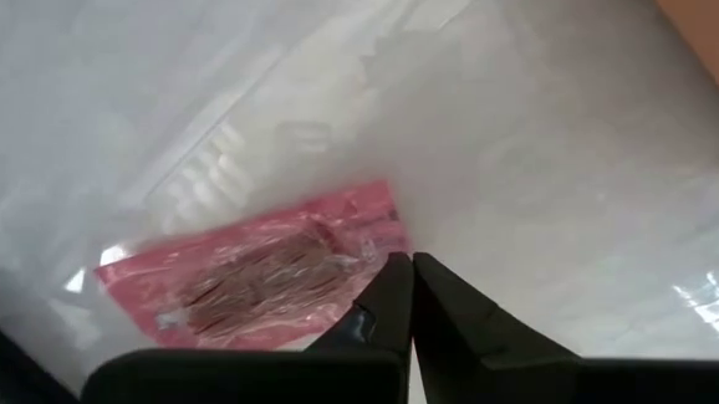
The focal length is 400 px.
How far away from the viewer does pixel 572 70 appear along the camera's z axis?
4.69 inches

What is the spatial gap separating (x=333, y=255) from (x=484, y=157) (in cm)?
6.0

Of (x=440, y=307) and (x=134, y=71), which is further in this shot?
(x=134, y=71)

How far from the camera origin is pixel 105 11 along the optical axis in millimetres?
129

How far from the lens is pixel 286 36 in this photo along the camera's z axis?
12.5 cm

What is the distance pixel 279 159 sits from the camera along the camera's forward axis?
0.137 metres

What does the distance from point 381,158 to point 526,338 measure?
82 mm

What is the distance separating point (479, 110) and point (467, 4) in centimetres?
3.1

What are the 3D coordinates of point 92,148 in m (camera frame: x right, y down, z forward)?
(-0.095, -0.019, 0.143)

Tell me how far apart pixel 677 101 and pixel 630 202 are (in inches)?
1.28

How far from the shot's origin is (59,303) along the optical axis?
6.51 inches

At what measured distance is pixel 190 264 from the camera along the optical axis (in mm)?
150

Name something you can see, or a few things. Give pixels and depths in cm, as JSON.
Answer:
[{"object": "desk", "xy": [556, 162], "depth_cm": 12.7}, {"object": "pink-wrapped candy", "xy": [259, 274], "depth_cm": 14.5}]

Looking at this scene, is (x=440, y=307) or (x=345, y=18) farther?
(x=345, y=18)

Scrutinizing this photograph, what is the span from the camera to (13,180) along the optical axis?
15.0 centimetres

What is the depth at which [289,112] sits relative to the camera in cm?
13.2

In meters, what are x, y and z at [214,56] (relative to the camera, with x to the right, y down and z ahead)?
(-0.047, -0.047, 0.129)
